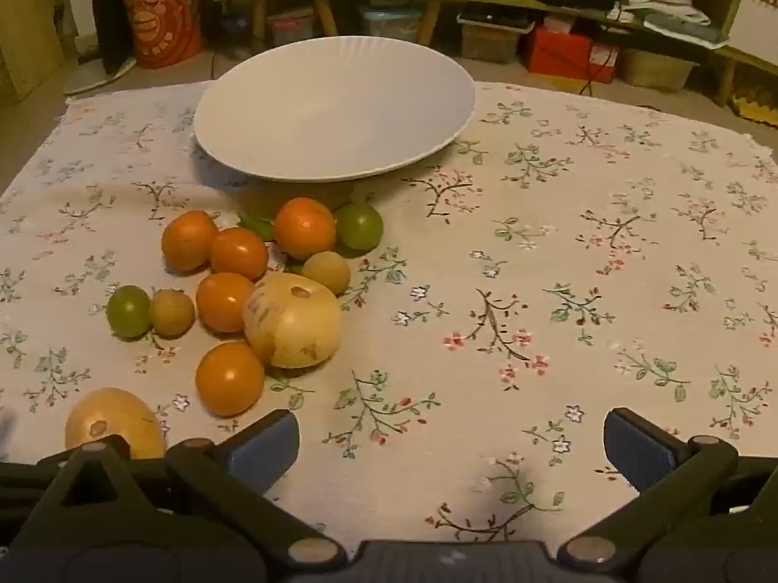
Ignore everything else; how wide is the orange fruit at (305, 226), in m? 0.035 meters
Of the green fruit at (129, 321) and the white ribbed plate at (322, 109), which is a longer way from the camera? the white ribbed plate
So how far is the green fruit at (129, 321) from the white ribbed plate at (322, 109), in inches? 9.1 inches
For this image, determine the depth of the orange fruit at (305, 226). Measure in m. 0.252 meters
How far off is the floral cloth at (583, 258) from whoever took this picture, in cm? 28.2 centimeters
